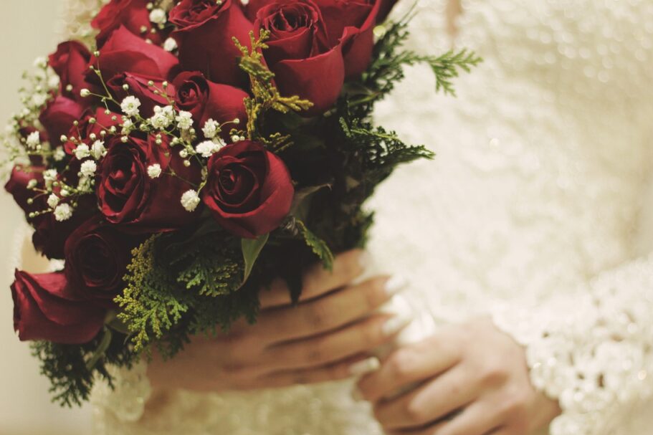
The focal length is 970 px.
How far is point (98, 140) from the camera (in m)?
0.556
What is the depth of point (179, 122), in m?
0.537
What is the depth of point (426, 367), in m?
0.682
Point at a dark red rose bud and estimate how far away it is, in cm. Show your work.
Location: (143, 188)
Edges: (107, 155), (190, 223)
Size in pixels = √((190 − 107)² + (223 − 155)²) = 107 px
Physical size ≈ 6.0 cm
Distance from the camera = focal length × physical size ÷ size in pixels = 970 × 6.0 ÷ 107 = 54.4 cm
